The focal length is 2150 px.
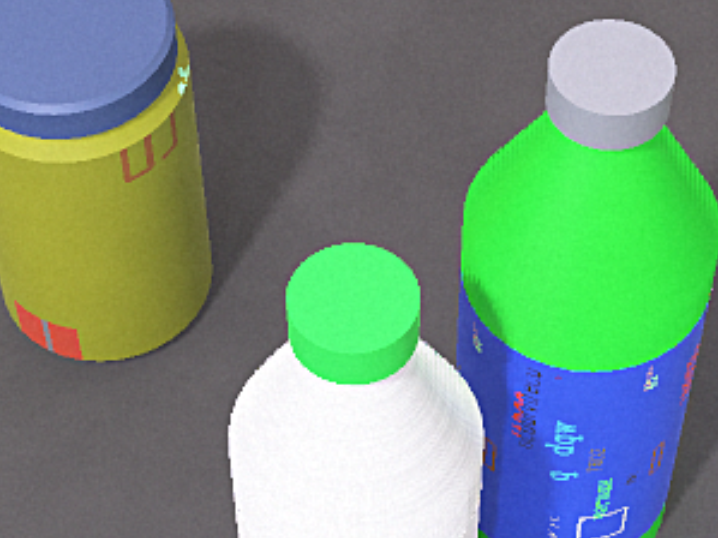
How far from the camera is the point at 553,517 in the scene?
620 millimetres

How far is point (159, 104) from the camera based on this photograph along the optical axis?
2.035ft

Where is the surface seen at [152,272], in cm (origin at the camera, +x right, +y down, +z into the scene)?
(-6.4, 0.1, 66.7)

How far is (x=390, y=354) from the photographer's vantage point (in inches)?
18.74

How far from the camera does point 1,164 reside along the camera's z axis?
621 millimetres

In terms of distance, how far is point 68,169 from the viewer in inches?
24.20

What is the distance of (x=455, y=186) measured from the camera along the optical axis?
29.30 inches

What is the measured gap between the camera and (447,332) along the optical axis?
2.325ft

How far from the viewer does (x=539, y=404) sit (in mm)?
574

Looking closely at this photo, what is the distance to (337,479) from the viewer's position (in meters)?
0.501

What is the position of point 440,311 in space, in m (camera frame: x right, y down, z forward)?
(0.027, 0.014, 0.714)
